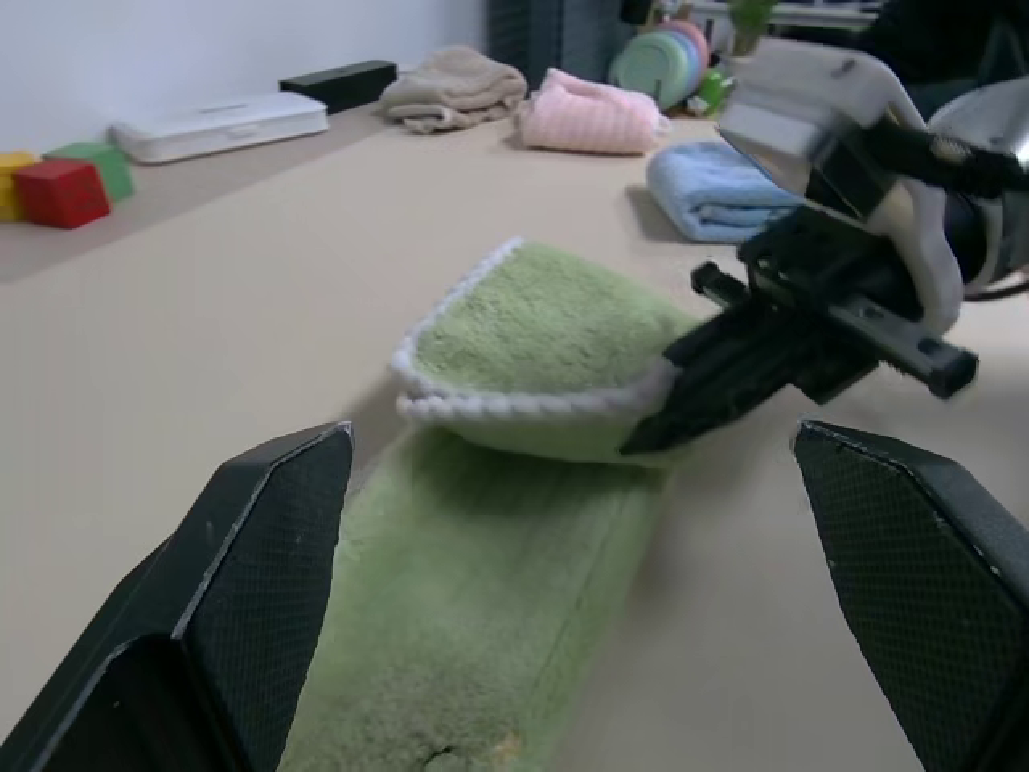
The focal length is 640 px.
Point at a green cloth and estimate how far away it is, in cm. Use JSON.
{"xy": [544, 328], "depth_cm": 25.3}
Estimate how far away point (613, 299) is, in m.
0.270
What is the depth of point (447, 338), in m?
0.248
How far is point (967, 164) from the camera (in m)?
0.164
